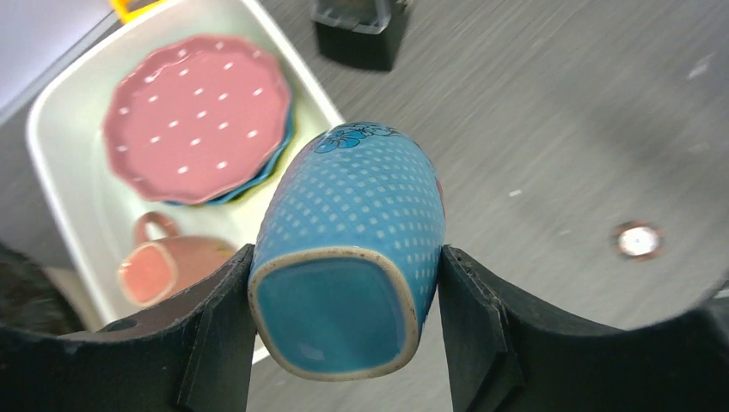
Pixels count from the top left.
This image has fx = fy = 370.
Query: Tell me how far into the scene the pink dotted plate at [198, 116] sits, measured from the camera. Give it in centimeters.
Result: 39.3 centimeters.
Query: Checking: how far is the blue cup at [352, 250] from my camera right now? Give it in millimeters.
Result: 105 millimeters.
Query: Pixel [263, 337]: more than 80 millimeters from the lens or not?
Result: Yes.
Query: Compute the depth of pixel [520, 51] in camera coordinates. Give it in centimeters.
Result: 41.4 centimeters.
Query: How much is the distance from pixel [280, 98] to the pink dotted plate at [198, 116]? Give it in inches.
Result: 3.6 inches.
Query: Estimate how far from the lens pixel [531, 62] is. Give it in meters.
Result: 0.410 meters.
